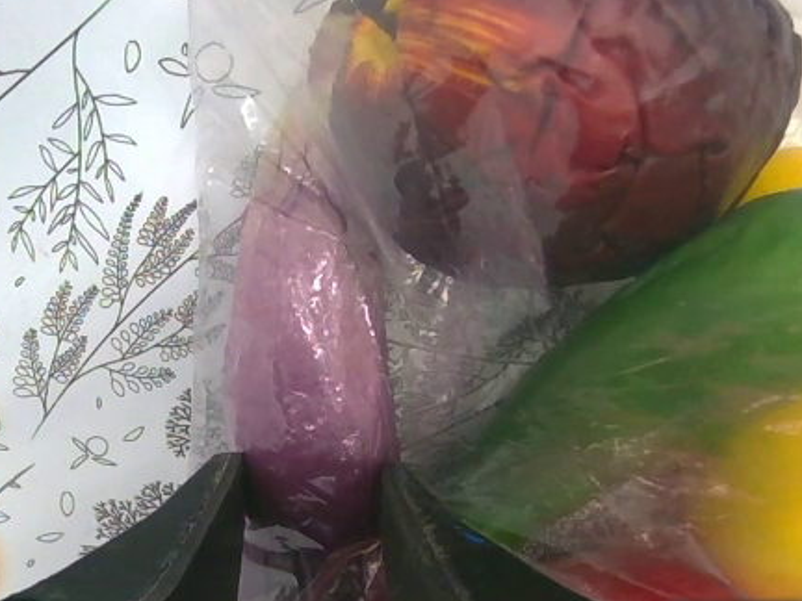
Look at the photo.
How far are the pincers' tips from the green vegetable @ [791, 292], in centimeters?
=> approx. 9.1 centimeters
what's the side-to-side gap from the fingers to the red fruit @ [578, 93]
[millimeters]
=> 41 millimeters to the right
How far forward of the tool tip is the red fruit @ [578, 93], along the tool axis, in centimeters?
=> approx. 2.4 centimeters
